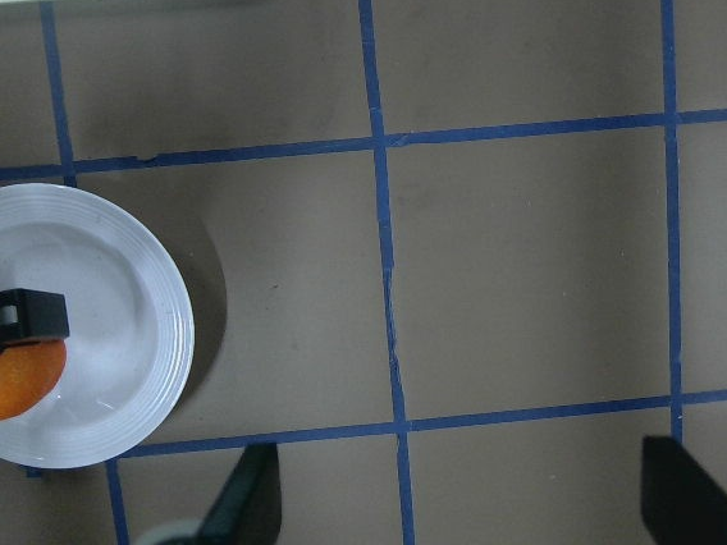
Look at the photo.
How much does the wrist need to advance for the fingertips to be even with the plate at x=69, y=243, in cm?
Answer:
around 30.0 centimeters
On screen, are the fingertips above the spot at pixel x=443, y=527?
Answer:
yep
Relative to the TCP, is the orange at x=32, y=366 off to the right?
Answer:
nope
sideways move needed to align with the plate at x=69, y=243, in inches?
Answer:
left: 10.9 inches
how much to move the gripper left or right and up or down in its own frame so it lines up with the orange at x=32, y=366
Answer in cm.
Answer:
left: 27.2 centimeters and down: 5.7 centimeters
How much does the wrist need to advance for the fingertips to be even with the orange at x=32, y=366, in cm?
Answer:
around 23.8 centimeters
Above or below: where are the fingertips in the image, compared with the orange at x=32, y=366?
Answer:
below
